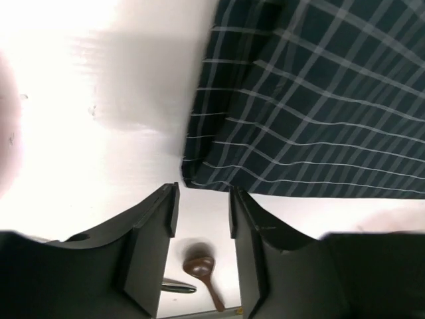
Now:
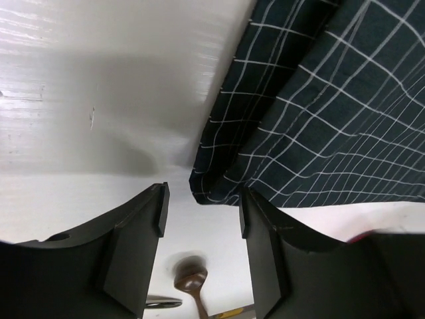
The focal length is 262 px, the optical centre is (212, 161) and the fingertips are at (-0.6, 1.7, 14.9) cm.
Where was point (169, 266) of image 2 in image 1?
[178, 250]
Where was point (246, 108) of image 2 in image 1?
[222, 102]
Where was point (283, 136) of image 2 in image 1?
[256, 125]
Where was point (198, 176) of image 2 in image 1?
[188, 163]
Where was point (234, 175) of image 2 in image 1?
[213, 161]
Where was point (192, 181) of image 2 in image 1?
[184, 168]
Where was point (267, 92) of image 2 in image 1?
[238, 87]
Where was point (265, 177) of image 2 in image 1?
[247, 164]
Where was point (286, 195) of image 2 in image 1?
[270, 182]
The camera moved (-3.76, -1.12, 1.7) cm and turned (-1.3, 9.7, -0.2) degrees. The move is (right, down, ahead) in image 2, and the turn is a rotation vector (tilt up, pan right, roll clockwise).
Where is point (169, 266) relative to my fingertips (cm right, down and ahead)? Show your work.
Match in image 1: (178, 250)
Lens distortion: small
Without the rotation = (178, 250) rotated by (1.3, -9.7, 0.2) degrees = (132, 246)
Shift in x = 132 - 169 = -37 px
Pixels from centre = 132 - 212 = -80 px
Depth = (focal length · move right - pixels from centre · move ahead) / shift = (262 · (-3.76) - (-80) · 1.7) / (-37) = (-985.12 - (-136)) / (-37) = -849.12 / (-37) = 22.9 cm
Right of the camera = (x - centre x) · depth / focal length = (169 - 212) · 22.9 / 262 = -3.8 cm
Down from the camera = (y - centre y) · depth / focal length = (266 - 161) · 22.9 / 262 = 9.2 cm
From the fingertips = (right, down, depth) - fingertips = (-3.8, 9.2, 22.9) - (-0.6, 1.7, 14.9) = (-3.2, 7.5, 8.0) cm
Would the fingertips close on that exact spot? no
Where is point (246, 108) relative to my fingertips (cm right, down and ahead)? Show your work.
Match in image 1: (222, 102)
Lens distortion: small
Without the rotation = (222, 102) rotated by (1.3, -9.7, 0.2) degrees = (178, 95)
Shift in x = 178 - 246 = -68 px
Pixels from centre = 178 - 212 = -34 px
Depth = (focal length · move right - pixels from centre · move ahead) / shift = (262 · (-3.76) - (-34) · 1.7) / (-68) = (-985.12 - (-57.8)) / (-68) = -927.32 / (-68) = 13.6 cm
Right of the camera = (x - centre x) · depth / focal length = (246 - 212) · 13.6 / 262 = 1.8 cm
Down from the camera = (y - centre y) · depth / focal length = (108 - 161) · 13.6 / 262 = -2.8 cm
From the fingertips = (right, down, depth) - fingertips = (1.8, -2.8, 13.6) - (-0.6, 1.7, 14.9) = (2.4, -4.5, -1.3) cm
Would the fingertips close on that exact spot? no
